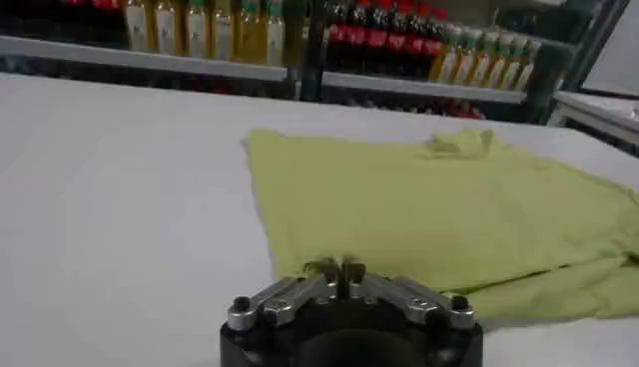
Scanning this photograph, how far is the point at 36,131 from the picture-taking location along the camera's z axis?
1.098 ft

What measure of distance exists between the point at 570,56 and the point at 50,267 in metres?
1.540

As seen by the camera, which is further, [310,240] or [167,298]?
[310,240]

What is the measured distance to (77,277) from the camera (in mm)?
202

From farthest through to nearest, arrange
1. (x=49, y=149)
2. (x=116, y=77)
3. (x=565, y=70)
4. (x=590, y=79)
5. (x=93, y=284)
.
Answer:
(x=590, y=79) > (x=565, y=70) > (x=116, y=77) > (x=49, y=149) > (x=93, y=284)

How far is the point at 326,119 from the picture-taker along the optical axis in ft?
1.692

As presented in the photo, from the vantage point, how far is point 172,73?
107.5 centimetres

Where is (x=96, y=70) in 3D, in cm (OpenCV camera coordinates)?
(-71.1, -37.3, 103.6)

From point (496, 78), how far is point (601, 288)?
1191mm

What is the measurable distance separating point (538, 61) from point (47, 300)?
1.586 metres

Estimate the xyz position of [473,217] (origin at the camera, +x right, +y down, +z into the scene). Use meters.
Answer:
(0.158, 0.031, 0.340)

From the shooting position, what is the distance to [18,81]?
427 mm

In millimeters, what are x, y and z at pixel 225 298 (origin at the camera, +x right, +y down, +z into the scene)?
(-61, 71, 209)

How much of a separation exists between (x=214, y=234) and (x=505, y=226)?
0.926ft

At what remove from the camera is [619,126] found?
1011 mm

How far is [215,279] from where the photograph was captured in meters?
0.220

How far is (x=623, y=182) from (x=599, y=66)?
2.221 m

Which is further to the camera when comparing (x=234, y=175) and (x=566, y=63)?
(x=566, y=63)

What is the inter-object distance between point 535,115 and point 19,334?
1574 mm

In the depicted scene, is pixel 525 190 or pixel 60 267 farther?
pixel 525 190

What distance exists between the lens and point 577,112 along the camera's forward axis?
112.9 centimetres

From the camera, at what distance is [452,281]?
0.253 meters

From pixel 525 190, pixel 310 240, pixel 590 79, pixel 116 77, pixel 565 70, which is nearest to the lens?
pixel 310 240
